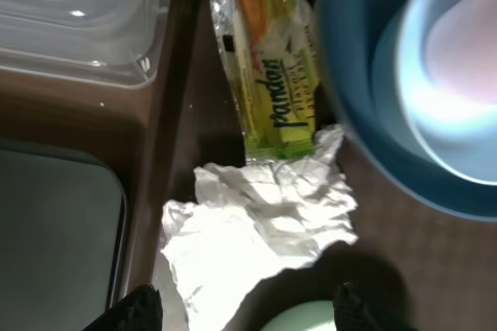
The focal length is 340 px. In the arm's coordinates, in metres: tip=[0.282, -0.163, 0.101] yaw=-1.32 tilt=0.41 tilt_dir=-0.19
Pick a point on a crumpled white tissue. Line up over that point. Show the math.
Crumpled white tissue: pixel (258, 229)
Where the gripper would land: (214, 234)
Error right in the image ≈ 0.021 m
Error up in the image ≈ 0.003 m
Image right, in the arm's axes = (cos(yaw), sin(yaw)) = (cos(-1.32), sin(-1.32)) = (0.248, -0.969)
Image up, in the arm's axes = (-sin(yaw), cos(yaw)) = (0.969, 0.248)
Move = error right * image right + error up * image up = 0.021 * (0.248, -0.969) + 0.003 * (0.969, 0.248) = (0.008, -0.020) m
New position = tip + move = (0.282, -0.163) + (0.008, -0.020) = (0.290, -0.183) m
Length of the move = sqrt(0.008^2 + (-0.020)^2) = 0.022 m
Lined up before the move (within 0.02 m)? 0.022 >= 0.02, so no
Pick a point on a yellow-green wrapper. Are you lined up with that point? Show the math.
Yellow-green wrapper: pixel (267, 78)
Where the gripper would land: (214, 234)
Error right in the image ≈ 0.029 m
Error up in the image ≈ 0.081 m
Image right, in the arm's axes = (cos(yaw), sin(yaw)) = (cos(-1.32), sin(-1.32)) = (0.248, -0.969)
Image up, in the arm's axes = (-sin(yaw), cos(yaw)) = (0.969, 0.248)
Move = error right * image right + error up * image up = 0.029 * (0.248, -0.969) + 0.081 * (0.969, 0.248) = (0.086, -0.008) m
New position = tip + move = (0.282, -0.163) + (0.086, -0.008) = (0.368, -0.171) m
Length of the move = sqrt(0.086^2 + (-0.008)^2) = 0.086 m
Lined up (within 0.02 m)? 0.086 >= 0.02, so no
